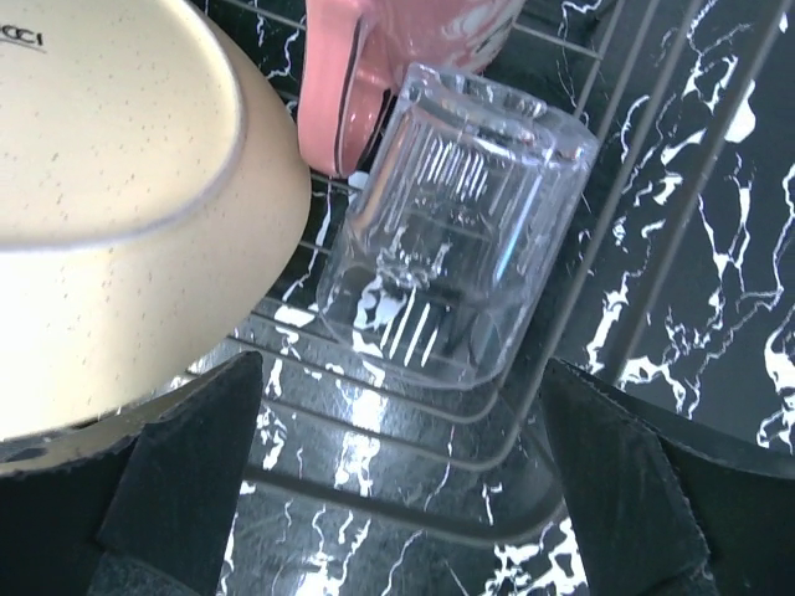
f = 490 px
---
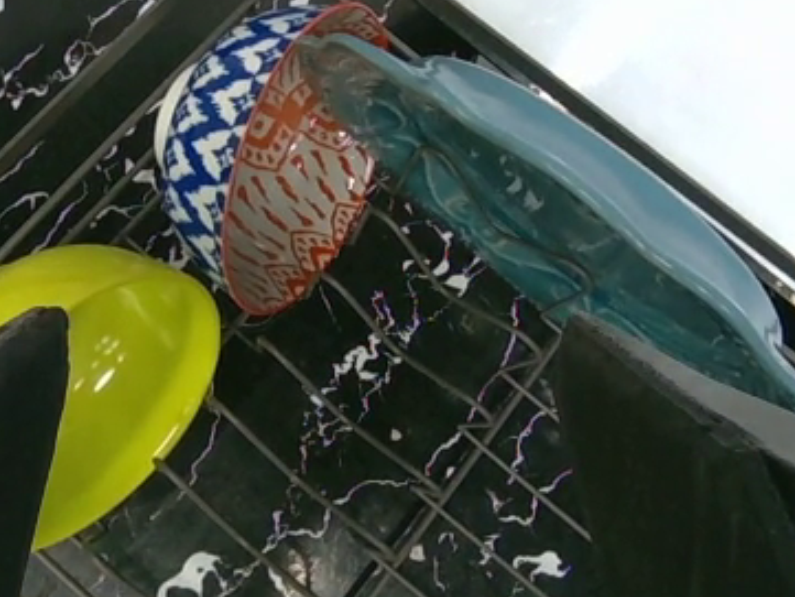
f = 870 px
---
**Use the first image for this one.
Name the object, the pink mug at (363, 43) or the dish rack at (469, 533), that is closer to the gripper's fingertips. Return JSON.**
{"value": "pink mug"}

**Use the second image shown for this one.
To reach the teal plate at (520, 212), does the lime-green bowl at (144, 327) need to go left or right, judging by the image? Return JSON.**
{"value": "right"}

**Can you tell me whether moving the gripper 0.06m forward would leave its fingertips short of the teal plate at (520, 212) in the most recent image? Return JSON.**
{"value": true}

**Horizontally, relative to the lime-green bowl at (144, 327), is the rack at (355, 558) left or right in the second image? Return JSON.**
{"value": "right"}

